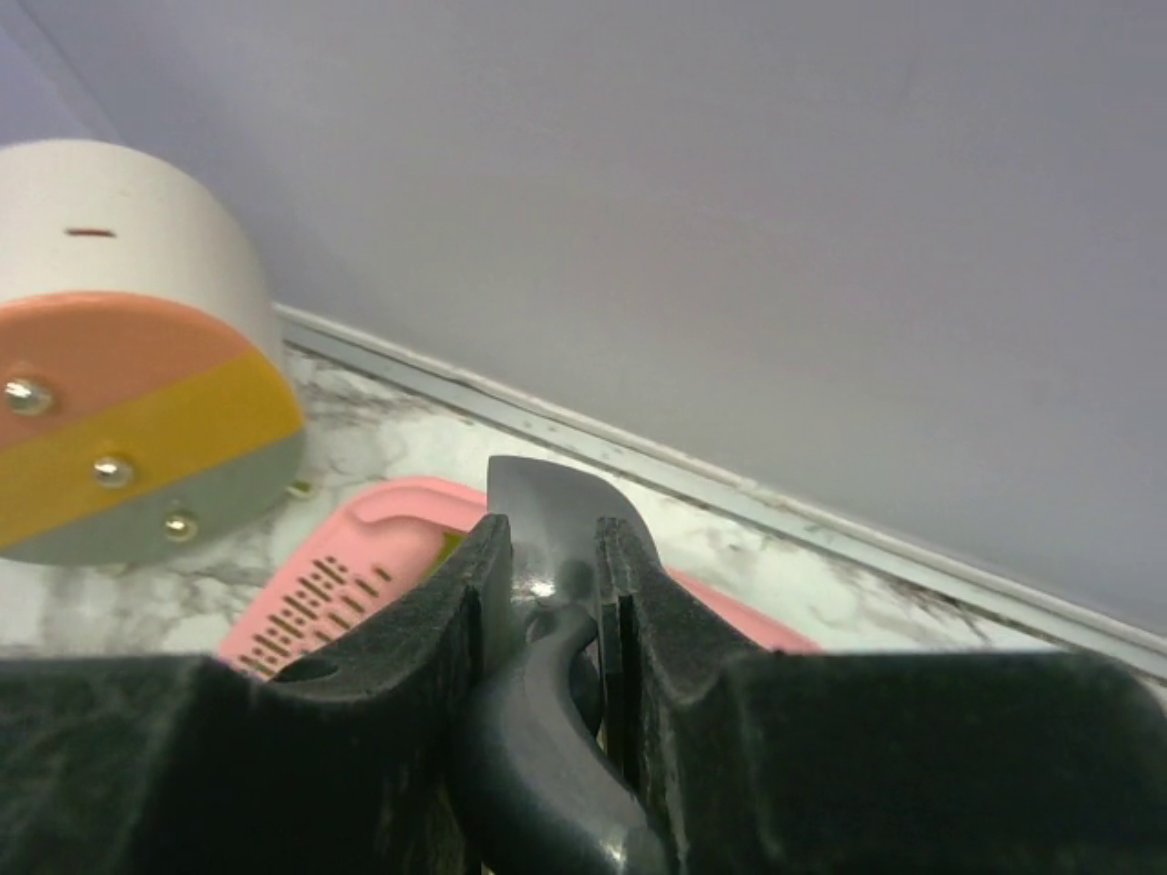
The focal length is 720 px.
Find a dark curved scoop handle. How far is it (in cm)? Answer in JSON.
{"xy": [544, 806], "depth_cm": 8.1}
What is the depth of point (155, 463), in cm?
46.0
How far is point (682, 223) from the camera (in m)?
0.390
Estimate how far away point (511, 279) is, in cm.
50.5
